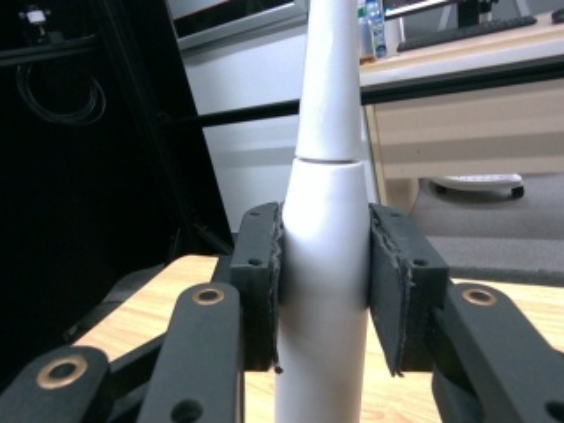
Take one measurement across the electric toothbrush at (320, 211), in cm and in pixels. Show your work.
Actual size ≈ 2.1 cm
Edges: (284, 210), (368, 213)
Apparent size = √((368 - 284)² + (213 - 210)²) = 84 px
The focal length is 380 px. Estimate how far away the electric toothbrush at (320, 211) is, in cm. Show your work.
Depth = focal length × actual size / apparent size = 380 × 2.1 / 84 = 9.5 cm
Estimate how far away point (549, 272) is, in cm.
121.9
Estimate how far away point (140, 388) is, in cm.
6.5
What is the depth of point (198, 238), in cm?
151.7
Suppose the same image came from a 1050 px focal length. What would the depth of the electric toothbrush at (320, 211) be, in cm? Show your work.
Depth = focal length × actual size / apparent size = 1050 × 2.1 / 84 = 26.2 cm
